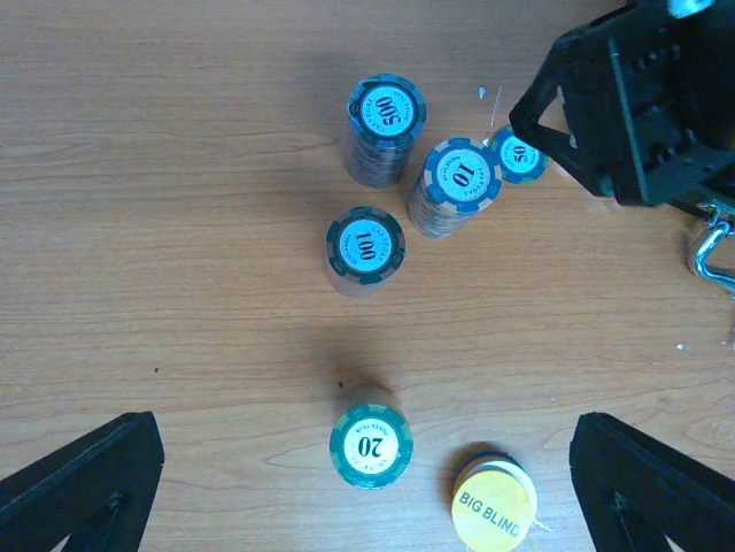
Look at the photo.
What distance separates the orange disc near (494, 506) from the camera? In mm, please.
260

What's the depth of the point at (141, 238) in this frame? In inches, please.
11.2

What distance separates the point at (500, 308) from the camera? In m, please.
0.291

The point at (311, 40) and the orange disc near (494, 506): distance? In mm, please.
317

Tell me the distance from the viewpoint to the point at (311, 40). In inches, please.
11.9

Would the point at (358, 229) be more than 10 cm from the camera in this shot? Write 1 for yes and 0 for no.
1

